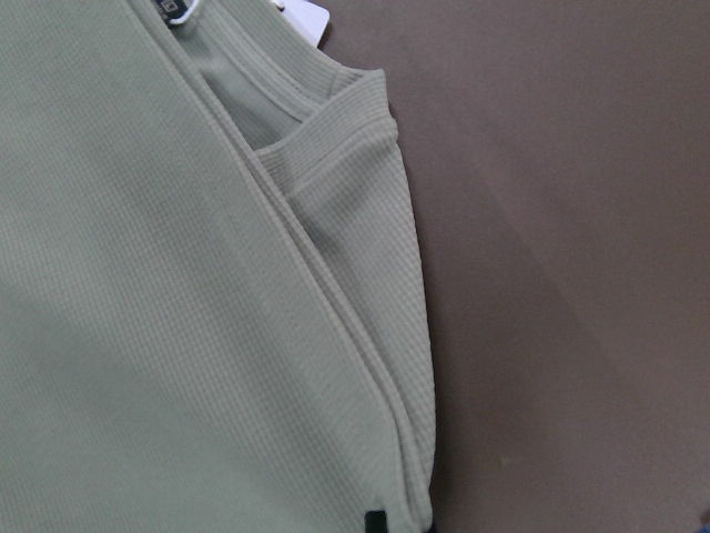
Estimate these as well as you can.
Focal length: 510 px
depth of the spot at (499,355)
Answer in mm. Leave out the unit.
187
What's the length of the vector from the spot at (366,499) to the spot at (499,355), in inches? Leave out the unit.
2.7
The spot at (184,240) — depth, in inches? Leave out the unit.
7.9
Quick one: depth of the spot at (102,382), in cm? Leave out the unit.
20.5
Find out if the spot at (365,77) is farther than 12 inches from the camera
No
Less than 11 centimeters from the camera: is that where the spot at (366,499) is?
No
